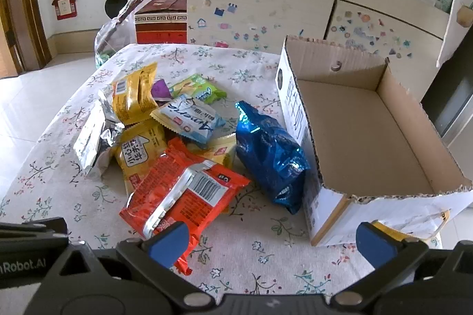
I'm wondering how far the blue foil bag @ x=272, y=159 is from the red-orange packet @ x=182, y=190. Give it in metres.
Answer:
roughly 0.080 metres
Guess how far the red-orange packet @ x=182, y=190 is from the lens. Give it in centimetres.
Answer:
roughly 20.7 centimetres
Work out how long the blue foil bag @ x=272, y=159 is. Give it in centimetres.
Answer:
roughly 9.4 centimetres
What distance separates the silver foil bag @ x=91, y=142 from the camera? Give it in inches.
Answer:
roughly 8.7 inches
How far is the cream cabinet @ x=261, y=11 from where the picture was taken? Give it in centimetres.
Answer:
roughly 39.8 centimetres
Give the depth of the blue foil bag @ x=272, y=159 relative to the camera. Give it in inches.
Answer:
roughly 8.5 inches
